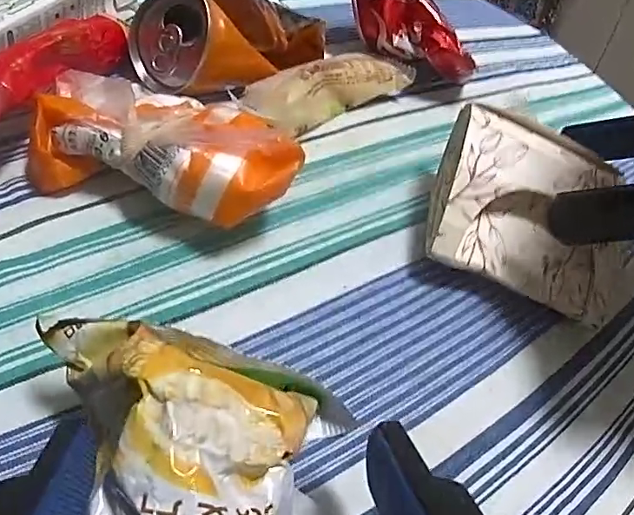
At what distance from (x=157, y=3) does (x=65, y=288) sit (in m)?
0.151

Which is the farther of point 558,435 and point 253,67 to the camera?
point 253,67

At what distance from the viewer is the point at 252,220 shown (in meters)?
0.199

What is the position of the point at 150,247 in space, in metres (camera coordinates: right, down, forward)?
(-0.058, -0.004, 0.181)

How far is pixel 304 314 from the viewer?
0.177m

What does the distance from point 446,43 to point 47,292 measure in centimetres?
23.4

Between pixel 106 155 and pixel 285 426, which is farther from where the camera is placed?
pixel 106 155

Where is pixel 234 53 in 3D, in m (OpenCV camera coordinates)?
(-0.035, -0.093, 0.229)

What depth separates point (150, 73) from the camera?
0.784 ft

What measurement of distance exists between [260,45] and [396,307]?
5.55 inches

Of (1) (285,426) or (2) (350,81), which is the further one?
(2) (350,81)

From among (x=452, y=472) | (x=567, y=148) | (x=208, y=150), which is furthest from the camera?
(x=567, y=148)

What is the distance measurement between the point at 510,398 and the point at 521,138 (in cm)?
10.1

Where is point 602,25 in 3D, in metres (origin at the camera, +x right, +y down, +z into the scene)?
(0.518, -0.406, 0.783)

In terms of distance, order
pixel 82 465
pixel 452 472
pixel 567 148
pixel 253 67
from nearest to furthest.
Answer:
pixel 82 465 < pixel 452 472 < pixel 567 148 < pixel 253 67

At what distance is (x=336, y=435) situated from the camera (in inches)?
6.00

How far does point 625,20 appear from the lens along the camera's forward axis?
734 millimetres

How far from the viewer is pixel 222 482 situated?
10.1cm

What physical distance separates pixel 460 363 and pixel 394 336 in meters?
0.026

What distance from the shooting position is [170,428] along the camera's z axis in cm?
10.2

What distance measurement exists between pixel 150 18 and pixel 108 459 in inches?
8.22

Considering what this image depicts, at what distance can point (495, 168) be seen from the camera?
198 millimetres

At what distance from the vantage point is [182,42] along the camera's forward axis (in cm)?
22.8
